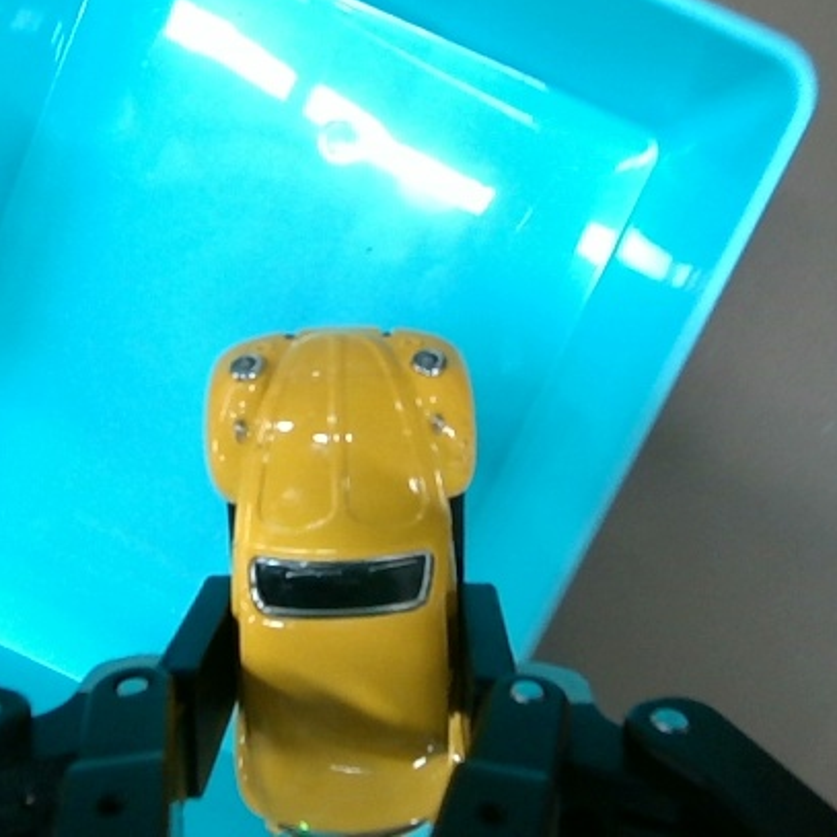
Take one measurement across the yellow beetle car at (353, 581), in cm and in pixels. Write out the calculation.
Physical size ≈ 3.8 cm
Edge pixels: (233, 581), (457, 581)
Size in pixels = 457 − 233 = 224 px
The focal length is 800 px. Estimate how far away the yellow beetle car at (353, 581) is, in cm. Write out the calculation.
Distance = focal length × physical size / size in pixels = 800 × 3.8 / 224 = 13.6 cm
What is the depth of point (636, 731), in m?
0.107
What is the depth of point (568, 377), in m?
0.290
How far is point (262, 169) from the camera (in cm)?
30.4
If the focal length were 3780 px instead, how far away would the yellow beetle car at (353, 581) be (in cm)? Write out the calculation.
Distance = focal length × physical size / size in pixels = 3780 × 3.8 / 224 = 64.1 cm
